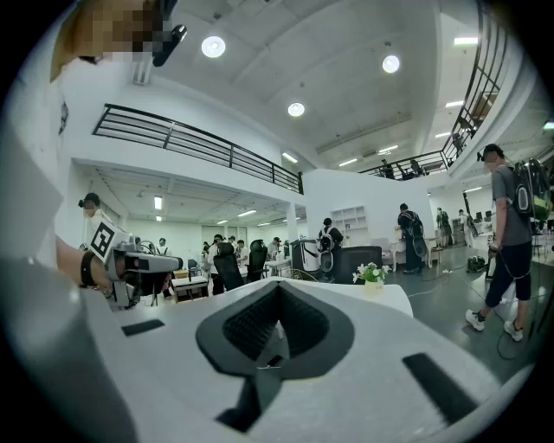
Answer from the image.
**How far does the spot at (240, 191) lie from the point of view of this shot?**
3.11m.

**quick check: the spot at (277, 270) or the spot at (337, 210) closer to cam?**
The spot at (277, 270).

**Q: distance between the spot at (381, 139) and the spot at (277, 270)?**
7.65m.

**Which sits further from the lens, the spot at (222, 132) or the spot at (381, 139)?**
The spot at (381, 139).

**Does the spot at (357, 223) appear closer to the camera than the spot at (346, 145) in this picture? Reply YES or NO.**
YES.

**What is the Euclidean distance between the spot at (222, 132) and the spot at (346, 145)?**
6.03m.

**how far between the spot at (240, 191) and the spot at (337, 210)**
3.02m.

